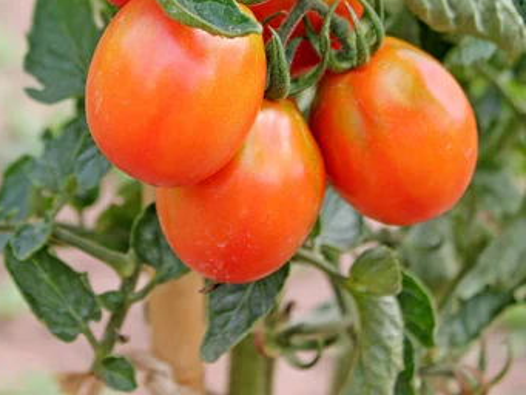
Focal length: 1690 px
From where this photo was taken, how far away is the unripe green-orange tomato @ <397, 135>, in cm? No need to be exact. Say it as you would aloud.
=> Fifty-four centimetres.
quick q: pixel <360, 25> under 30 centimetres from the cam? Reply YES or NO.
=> NO.
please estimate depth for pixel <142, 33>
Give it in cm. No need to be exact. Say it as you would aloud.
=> Forty-eight centimetres.
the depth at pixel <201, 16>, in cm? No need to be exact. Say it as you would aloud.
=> Forty-five centimetres.
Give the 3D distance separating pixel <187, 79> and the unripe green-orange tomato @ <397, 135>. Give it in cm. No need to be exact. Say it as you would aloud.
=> Nine centimetres.
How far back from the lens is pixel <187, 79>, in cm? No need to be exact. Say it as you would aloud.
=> Forty-eight centimetres.
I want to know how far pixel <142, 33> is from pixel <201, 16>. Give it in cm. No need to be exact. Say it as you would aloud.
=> Four centimetres.
